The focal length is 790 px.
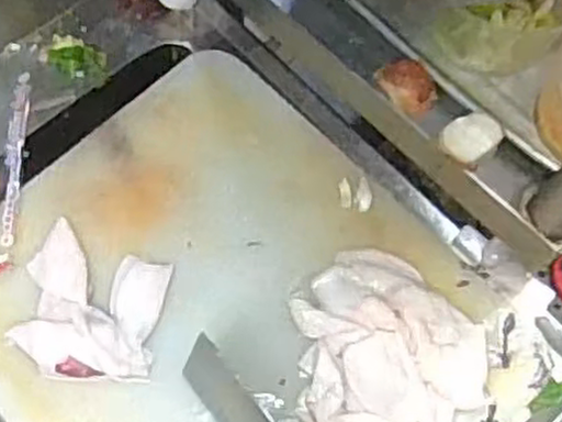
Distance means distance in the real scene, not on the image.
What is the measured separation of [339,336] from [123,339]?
162 millimetres

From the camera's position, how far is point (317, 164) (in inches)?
26.17

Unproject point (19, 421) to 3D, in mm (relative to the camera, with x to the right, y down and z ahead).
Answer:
(-195, 155, 561)

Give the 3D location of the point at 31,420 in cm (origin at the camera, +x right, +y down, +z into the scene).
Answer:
(-18.5, 15.4, 56.1)

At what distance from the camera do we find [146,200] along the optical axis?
2.082 ft

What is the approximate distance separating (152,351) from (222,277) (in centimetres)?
8.1

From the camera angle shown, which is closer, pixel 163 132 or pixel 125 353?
pixel 125 353

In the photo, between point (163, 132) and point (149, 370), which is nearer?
point (149, 370)

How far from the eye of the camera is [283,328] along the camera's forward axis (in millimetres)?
615

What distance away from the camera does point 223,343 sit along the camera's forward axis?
1.982ft

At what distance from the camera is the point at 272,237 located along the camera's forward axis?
640 mm

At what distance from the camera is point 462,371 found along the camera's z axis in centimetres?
60.2

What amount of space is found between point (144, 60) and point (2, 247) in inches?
9.05

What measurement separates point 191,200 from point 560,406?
1.068 ft

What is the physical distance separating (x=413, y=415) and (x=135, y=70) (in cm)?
38.8

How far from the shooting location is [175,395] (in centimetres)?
57.6

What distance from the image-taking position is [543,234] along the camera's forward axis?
582mm

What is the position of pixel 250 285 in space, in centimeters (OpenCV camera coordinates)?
(-2.7, 5.9, 62.5)

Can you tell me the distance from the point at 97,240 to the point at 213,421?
16.8 centimetres

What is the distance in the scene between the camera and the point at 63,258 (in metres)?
0.606
